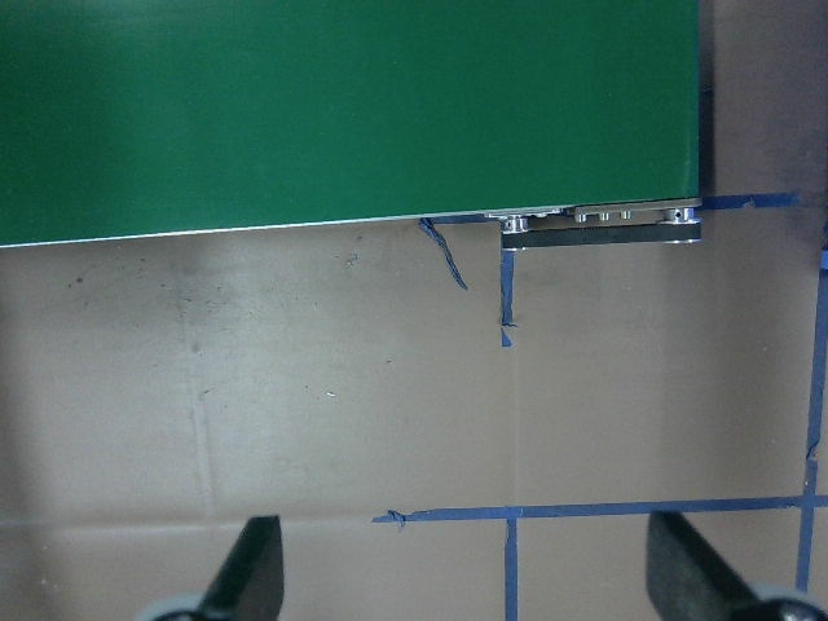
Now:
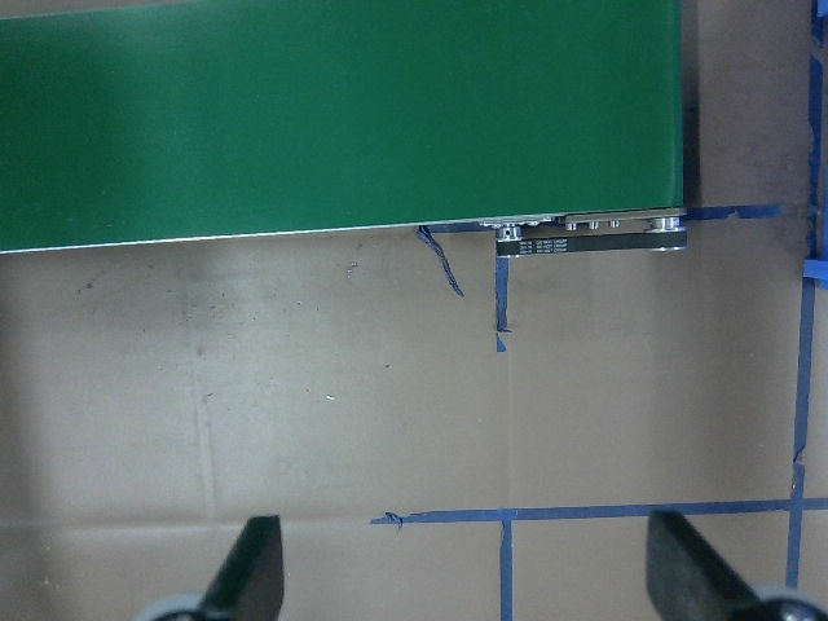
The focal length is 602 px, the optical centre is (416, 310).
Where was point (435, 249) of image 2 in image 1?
[437, 240]
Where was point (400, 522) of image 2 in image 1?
[403, 520]
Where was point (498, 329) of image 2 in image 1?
[503, 323]
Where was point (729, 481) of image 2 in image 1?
[740, 478]
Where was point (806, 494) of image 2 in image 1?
[819, 491]
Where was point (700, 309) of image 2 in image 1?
[713, 302]
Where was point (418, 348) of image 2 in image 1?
[421, 343]
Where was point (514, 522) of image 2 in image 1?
[519, 519]
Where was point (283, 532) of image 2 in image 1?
[284, 531]
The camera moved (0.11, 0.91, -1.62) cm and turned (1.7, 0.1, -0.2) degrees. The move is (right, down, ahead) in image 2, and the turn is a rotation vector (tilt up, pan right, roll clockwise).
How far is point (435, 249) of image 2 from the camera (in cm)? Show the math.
Match in image 1: (437, 240)
Lens distortion: small
Corrected for the turn = (437, 240) rotated by (-1.7, -0.1, 0.2) degrees = (436, 258)
Disparity in y = 258 - 249 = 9 px, too small to triangulate
Depth by eye: about 47.2 cm
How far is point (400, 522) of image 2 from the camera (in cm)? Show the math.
Match in image 1: (403, 520)
Lens distortion: small
Corrected for the turn = (403, 520) rotated by (-1.7, -0.1, 0.2) degrees = (401, 540)
Disparity in y = 540 - 522 = 18 px
Pixels from centre = 540 - 310 = 230 px
Depth = (focal length * move down - pixels from centre * move ahead) / disparity = (602 * 0.91 - 230 * (-1.62)) / 18 = (547.82 - (-372.6)) / 18 = 920.42 / 18 = 51.1 cm
